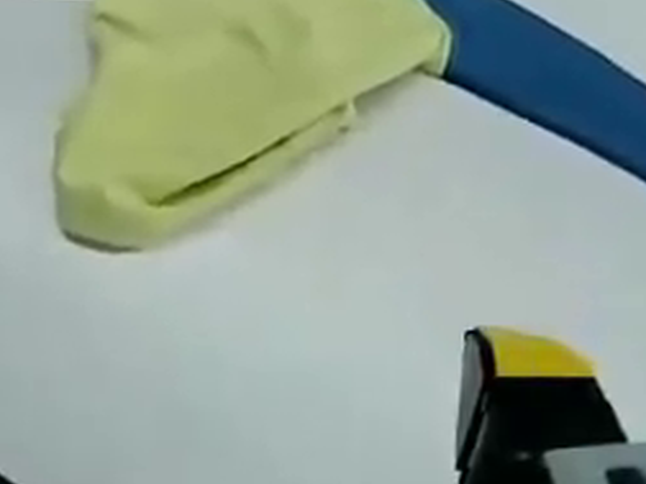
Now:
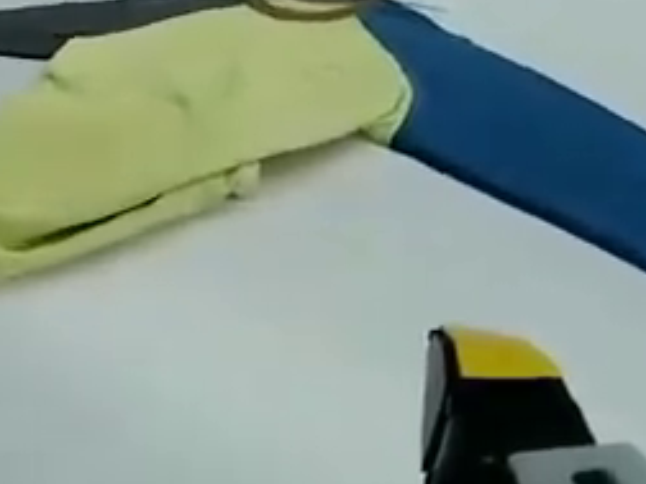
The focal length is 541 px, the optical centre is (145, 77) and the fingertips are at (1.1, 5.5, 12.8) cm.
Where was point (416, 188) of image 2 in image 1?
[474, 119]
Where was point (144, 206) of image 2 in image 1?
[275, 149]
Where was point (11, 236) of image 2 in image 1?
[156, 192]
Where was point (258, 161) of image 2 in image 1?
[353, 99]
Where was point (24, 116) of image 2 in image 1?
[119, 65]
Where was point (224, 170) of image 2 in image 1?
[332, 109]
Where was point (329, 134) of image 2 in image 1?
[398, 71]
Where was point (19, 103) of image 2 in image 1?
[109, 51]
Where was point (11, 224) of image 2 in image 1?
[160, 180]
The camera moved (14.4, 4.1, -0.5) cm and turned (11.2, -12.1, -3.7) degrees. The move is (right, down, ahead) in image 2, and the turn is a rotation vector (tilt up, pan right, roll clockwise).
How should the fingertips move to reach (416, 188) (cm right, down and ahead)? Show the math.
Same point in image 1: (474, 119)
Lens distortion: too large to triangulate
Depth by eye ≈ 26.9 cm
Right of the camera ≈ 15.0 cm
Down from the camera ≈ 6.2 cm
From the fingertips = (right, down, depth) - fingertips = (15.0, 6.2, 26.9) - (1.1, 5.5, 12.8) = (13.9, 0.7, 14.1) cm
Would closing now pinch that exact spot? no
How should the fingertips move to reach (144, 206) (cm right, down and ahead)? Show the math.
Same point in image 1: (275, 149)
Lens distortion: small
Corrected for the turn = (275, 149) rotated by (-11.2, 12.1, 3.7) degrees = (406, 285)
Disparity in x = 406 - 144 = 262 px
Pixels from centre = 406 - 145 = 261 px
Depth = (focal length × move right - pixels from centre × move ahead) / disparity = (541 × 14.4 - 261 × (-0.5)) / 262 = (7790.4 - (-130.5)) / 262 = 7920.9 / 262 = 30.2 cm
Right of the camera = (x - centre x) × depth / focal length = (144 - 145) × 30.2 / 541 = -0.1 cm
Down from the camera = (y - centre y) × depth / focal length = (206 - 77) × 30.2 / 541 = 7.2 cm
From the fingertips = (right, down, depth) - fingertips = (-0.1, 7.2, 30.2) - (1.1, 5.5, 12.8) = (-1.2, 1.7, 17.4) cm
Would closing now pinch that exact spot? no
